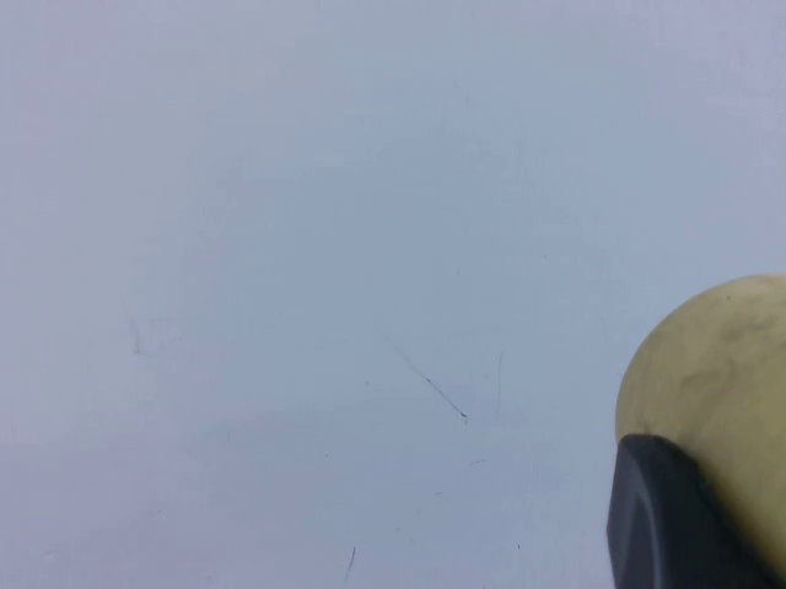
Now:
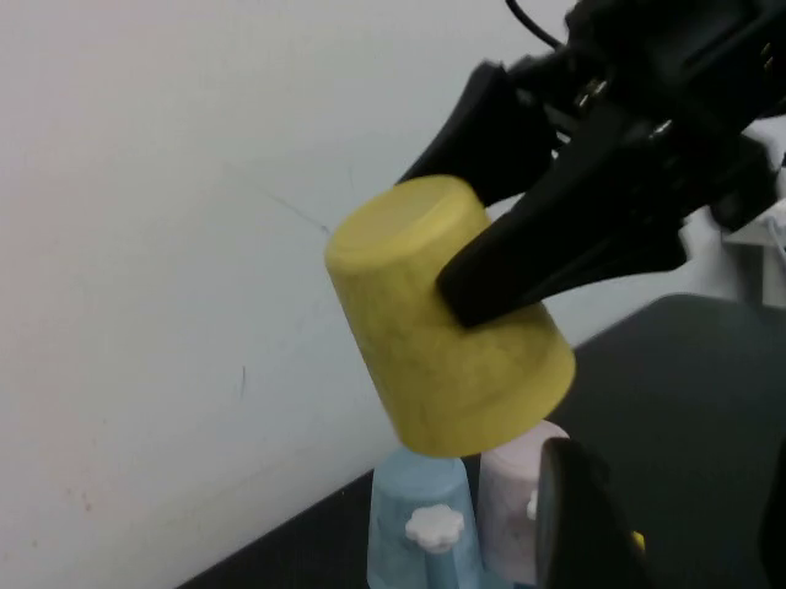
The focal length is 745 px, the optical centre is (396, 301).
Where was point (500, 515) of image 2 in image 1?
out of view
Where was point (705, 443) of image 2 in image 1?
out of view
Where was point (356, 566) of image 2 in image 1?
out of view
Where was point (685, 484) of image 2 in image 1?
out of view
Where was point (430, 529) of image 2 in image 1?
out of view
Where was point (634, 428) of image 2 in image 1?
out of view
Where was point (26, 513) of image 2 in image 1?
out of view
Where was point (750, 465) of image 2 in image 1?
out of view
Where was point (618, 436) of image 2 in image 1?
out of view
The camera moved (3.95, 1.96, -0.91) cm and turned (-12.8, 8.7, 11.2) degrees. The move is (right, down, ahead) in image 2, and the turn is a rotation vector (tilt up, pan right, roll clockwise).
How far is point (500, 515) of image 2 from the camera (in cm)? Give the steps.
Same point in image 1: out of view, so can't triangulate
Depth ~ 50.0 cm
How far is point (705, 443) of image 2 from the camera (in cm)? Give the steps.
Same point in image 1: out of view, so can't triangulate
Depth ~ 78.4 cm
